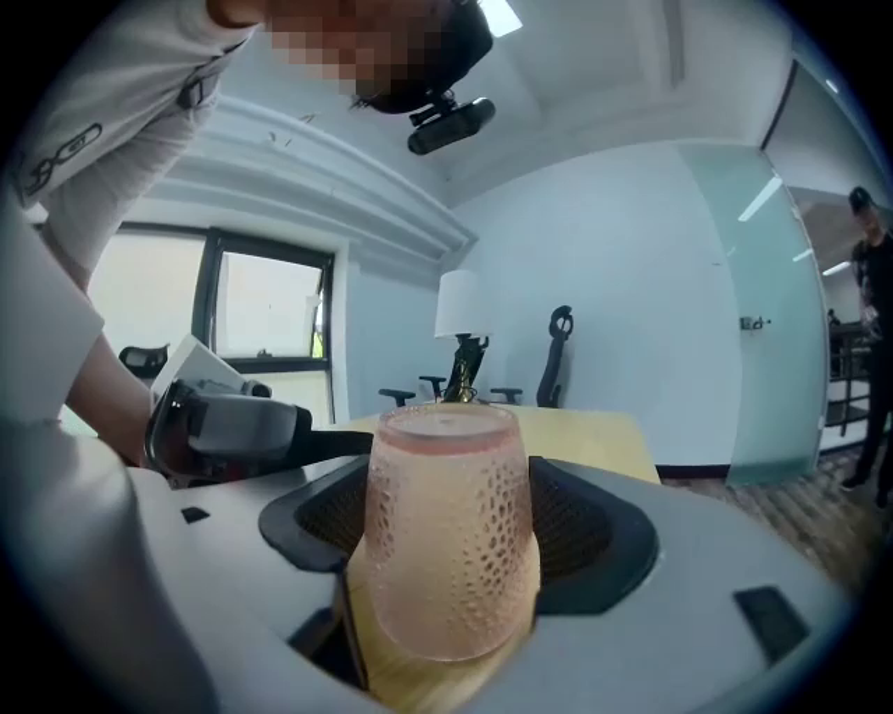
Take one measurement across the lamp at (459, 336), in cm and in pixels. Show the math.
Real span ≈ 13.0 cm
Edge pixels: (436, 336), (487, 336)
Span in pixels = 487 - 436 = 51 px
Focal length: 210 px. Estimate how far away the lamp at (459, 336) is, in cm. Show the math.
Distance = focal length · real span / span in pixels = 210 · 13.0 / 51 = 53.5 cm
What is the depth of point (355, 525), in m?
0.066
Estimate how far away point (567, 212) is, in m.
1.281
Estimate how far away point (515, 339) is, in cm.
158.2
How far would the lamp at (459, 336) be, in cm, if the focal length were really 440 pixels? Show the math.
Distance = focal length · real span / span in pixels = 440 · 13.0 / 51 = 112.2 cm
